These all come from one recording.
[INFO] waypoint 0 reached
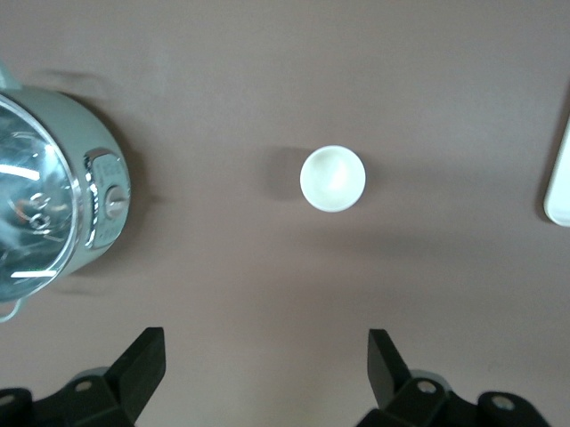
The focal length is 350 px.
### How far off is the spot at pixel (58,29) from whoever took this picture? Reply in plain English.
It's about 44.5 centimeters away.

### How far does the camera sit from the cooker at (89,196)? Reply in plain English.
Depth: 37.6 centimeters.

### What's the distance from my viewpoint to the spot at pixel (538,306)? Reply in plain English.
I'd say 53.7 centimeters.

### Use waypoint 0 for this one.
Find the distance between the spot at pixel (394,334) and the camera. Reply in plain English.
That's 54.9 centimeters.

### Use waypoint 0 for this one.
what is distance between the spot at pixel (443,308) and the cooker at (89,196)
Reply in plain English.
Estimated: 51.7 centimeters.

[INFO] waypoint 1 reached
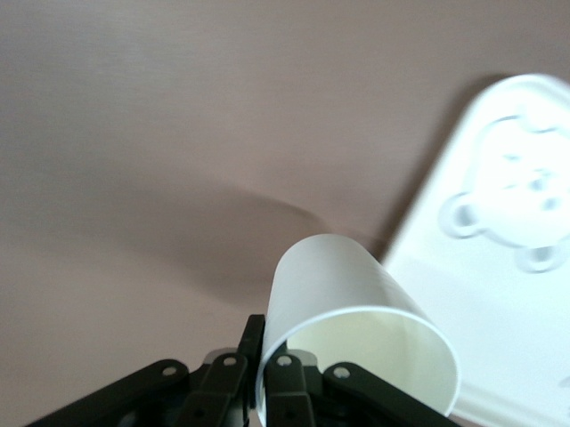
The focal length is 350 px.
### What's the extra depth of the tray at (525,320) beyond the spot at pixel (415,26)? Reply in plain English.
Something like 4.7 centimeters.

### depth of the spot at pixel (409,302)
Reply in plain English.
Somewhere near 12.3 centimeters.

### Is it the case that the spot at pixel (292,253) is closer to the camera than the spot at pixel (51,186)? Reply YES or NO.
YES

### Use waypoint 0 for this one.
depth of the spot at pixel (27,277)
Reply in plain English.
Roughly 41.6 centimeters.

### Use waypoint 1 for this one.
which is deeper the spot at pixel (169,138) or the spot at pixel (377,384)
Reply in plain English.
The spot at pixel (169,138) is further away.

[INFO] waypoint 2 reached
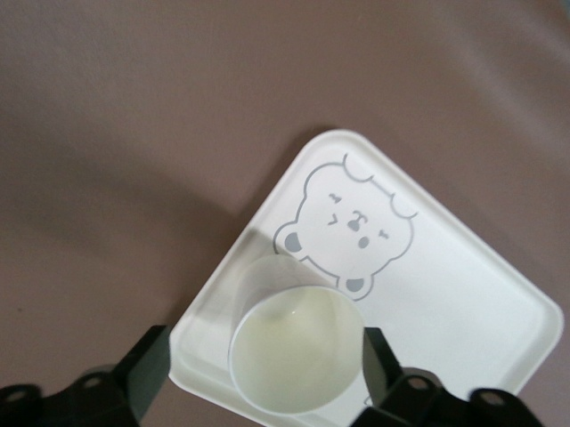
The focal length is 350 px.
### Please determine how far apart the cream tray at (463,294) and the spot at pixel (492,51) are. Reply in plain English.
They're about 19.2 centimeters apart.

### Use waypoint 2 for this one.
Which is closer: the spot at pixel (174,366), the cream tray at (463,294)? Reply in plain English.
Going with the spot at pixel (174,366).

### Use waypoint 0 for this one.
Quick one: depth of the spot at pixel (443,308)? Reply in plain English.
It's about 53.9 centimeters away.

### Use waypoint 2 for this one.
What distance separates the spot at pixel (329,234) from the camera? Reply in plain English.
Maybe 25.2 centimeters.

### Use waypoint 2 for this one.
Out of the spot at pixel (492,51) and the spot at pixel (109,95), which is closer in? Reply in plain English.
Pretty sure it's the spot at pixel (109,95).

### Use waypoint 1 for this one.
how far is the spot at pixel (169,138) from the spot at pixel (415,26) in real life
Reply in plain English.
~15.9 centimeters

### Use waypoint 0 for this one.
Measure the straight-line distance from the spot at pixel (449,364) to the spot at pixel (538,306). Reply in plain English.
Approximately 16.5 centimeters.

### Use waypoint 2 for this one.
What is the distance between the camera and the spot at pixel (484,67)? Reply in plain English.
Roughly 25.6 centimeters.

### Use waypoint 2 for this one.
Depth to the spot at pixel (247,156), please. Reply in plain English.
About 23.3 centimeters from the camera.

